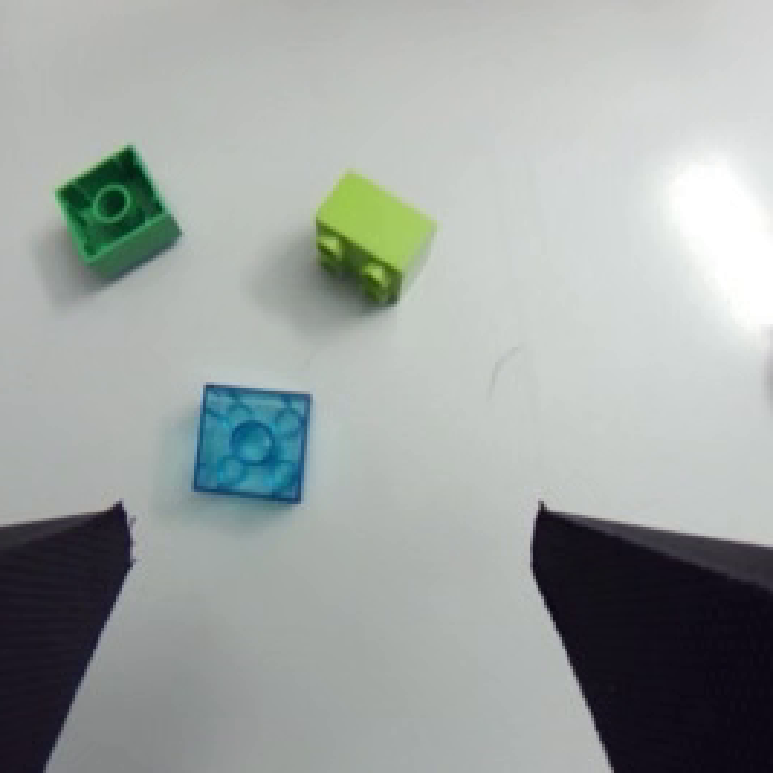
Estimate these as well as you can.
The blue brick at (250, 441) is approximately 1.2 in in width.
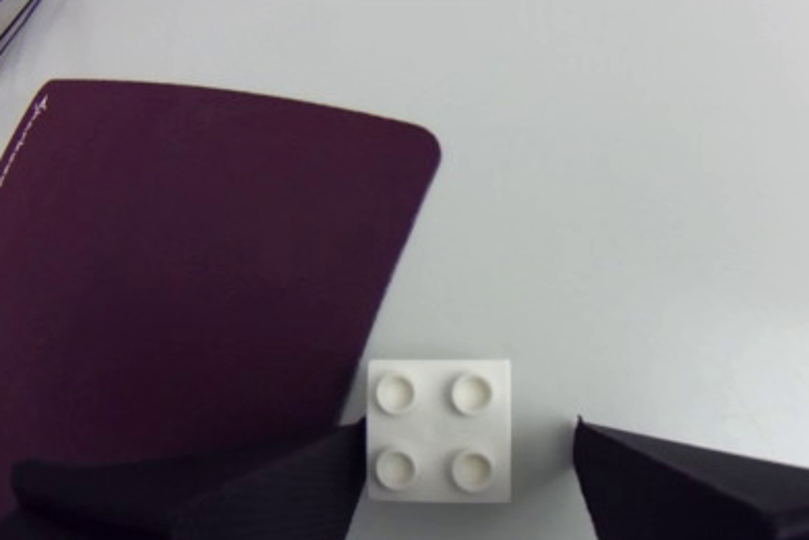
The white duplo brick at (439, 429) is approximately 1.2 in in width.
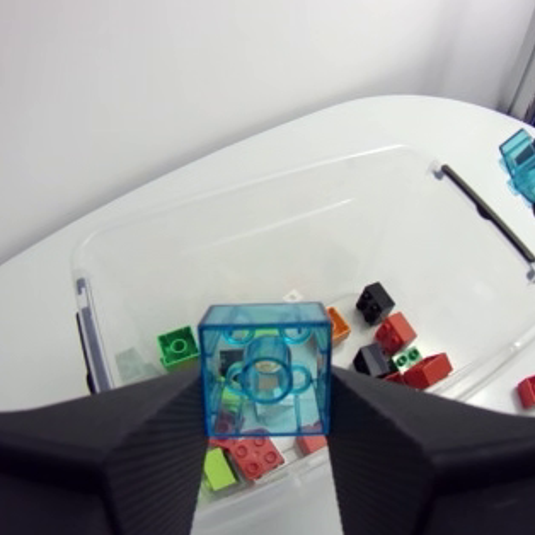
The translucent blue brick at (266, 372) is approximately 1.2 in in width.
